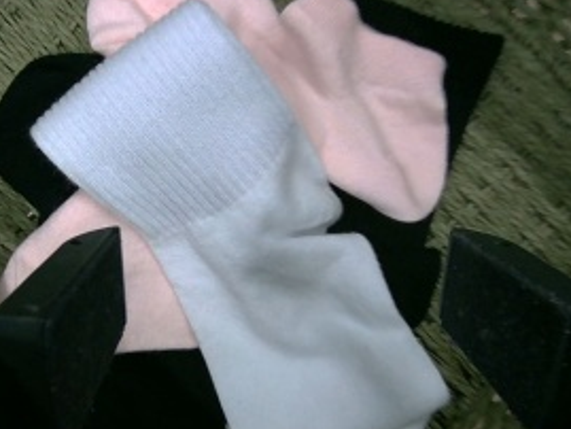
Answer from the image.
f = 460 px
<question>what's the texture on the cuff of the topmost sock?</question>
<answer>The cuff has a ribbed knit with fine parallel lines.</answer>
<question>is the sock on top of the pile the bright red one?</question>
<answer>No, the sock on top of the pile is a pale white one, not bright red.</answer>
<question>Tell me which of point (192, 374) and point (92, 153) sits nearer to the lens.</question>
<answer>Point (92, 153).</answer>
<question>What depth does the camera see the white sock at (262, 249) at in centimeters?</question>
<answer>About 16.3 centimeters.</answer>
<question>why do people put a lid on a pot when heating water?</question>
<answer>A lid keeps heat in, so the water boils sooner.</answer>
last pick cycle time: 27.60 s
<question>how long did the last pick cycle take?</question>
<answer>The last pick cycle took 27.60 s.</answer>
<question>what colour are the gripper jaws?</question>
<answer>The gripper jaws are black.</answer>
